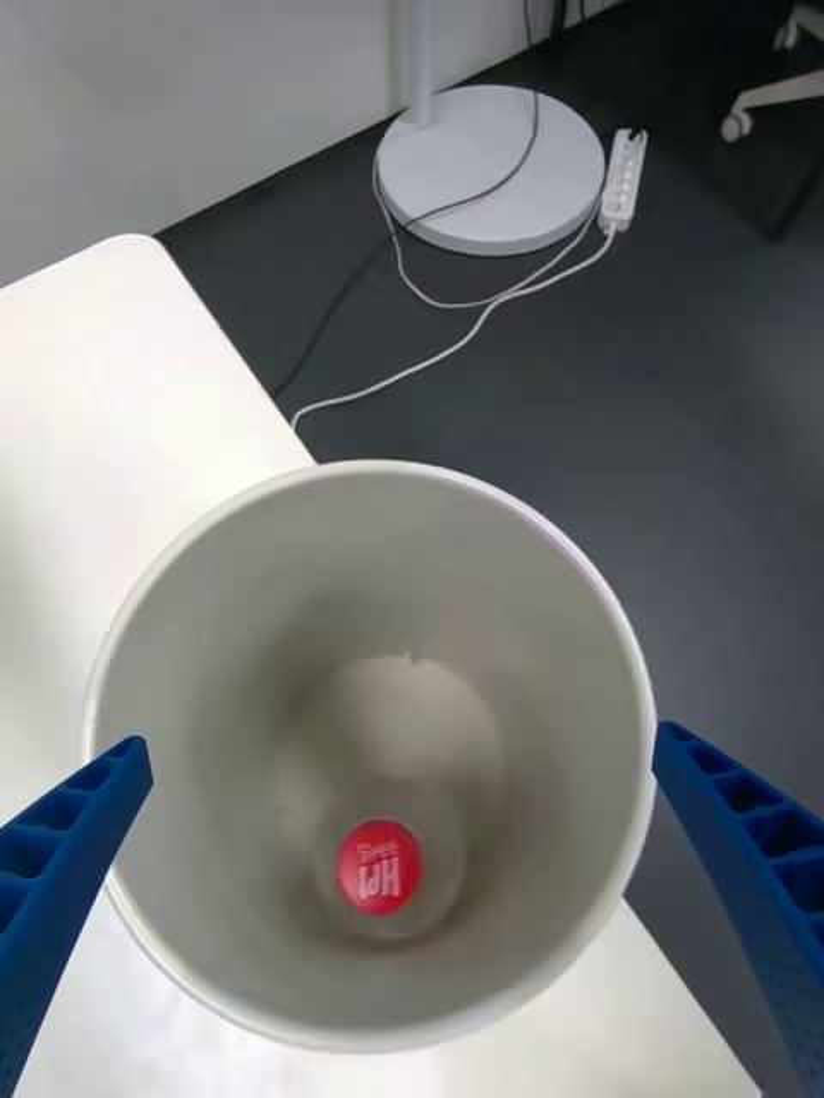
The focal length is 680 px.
Query: Sharing only one half of the picture, left or right, which half would mostly leave out the power strip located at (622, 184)?
Result: left
Query: If you faced the camera, which of your ears, left or right, would be nearer to the power strip?
Result: left
Query: Suppose a radar at the camera lens pinged once. Would the echo off the power strip arrive before the echo off the red cap located at (376, 867)?
Result: no
Query: Lowering the maximum range of a depth filter until one of the power strip or the red cap located at (376, 867) is dropped, which goes first?
Result: the power strip
